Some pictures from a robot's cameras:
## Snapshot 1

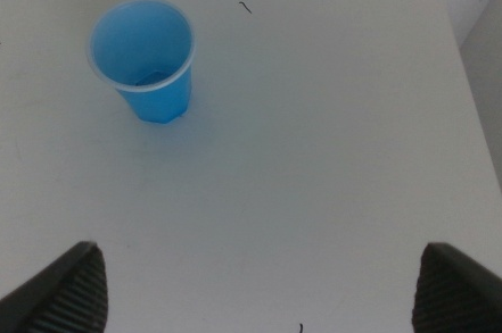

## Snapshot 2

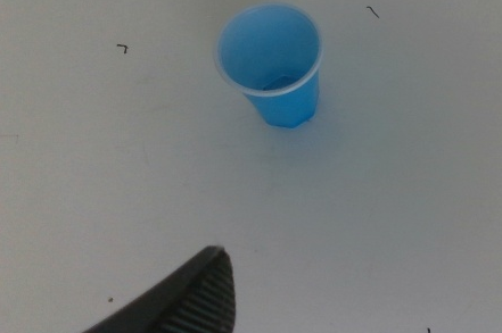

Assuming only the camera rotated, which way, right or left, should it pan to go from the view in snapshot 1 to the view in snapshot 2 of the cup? Left
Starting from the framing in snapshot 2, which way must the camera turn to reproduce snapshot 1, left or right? Right
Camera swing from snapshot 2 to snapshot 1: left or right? Right
